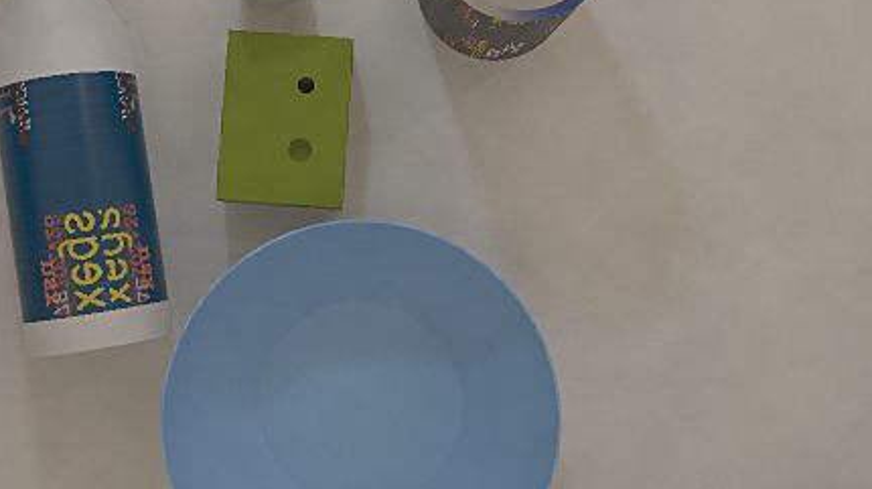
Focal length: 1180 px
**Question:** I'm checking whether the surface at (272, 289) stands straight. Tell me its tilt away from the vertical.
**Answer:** about 41°

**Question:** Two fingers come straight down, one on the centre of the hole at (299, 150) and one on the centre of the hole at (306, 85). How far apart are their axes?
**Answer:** about 29 mm

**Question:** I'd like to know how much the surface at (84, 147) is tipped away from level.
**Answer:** about 21°

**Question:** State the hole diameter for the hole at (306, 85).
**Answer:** about 8 mm

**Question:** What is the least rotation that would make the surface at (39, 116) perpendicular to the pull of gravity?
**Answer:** about 10°

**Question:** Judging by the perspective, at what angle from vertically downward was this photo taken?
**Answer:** about 4°

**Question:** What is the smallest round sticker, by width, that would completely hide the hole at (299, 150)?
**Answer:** about 11 mm

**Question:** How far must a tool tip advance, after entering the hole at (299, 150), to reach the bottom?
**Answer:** about 5 mm

